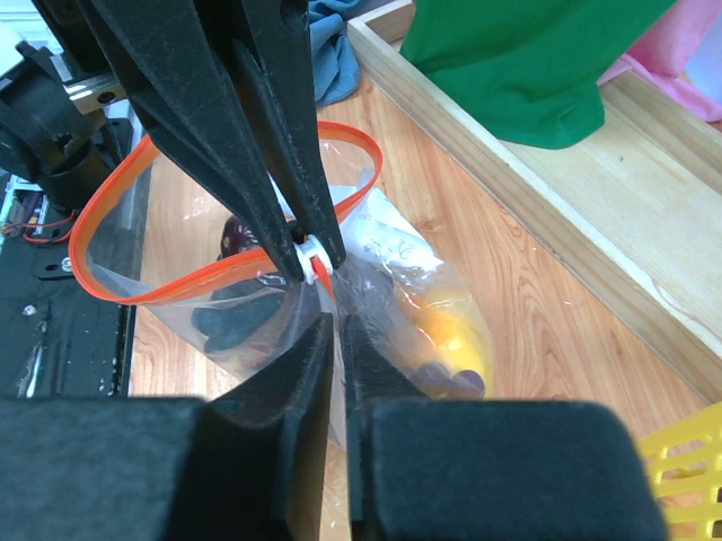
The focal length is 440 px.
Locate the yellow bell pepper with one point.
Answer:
(451,327)

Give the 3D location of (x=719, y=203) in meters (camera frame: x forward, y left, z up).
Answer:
(0.491, -0.409, 0.073)

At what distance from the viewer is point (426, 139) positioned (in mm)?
518

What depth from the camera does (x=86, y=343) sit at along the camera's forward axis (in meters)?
0.383

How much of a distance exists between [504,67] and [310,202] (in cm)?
45.9

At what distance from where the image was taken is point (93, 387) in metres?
0.367

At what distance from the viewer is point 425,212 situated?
469 millimetres

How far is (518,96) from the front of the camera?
52.3 cm

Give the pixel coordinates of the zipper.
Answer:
(182, 285)

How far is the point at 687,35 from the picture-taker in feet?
1.591

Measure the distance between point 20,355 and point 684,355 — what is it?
0.576 m

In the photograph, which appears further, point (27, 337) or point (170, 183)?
point (170, 183)

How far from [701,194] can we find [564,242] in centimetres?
20.9

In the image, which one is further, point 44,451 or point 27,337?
point 27,337

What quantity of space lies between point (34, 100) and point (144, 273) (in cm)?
16.5

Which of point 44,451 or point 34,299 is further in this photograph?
point 34,299

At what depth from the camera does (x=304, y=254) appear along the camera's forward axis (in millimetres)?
145

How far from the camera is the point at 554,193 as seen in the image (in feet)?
1.390

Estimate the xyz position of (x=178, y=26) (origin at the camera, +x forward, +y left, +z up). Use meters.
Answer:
(0.096, 0.039, 0.053)
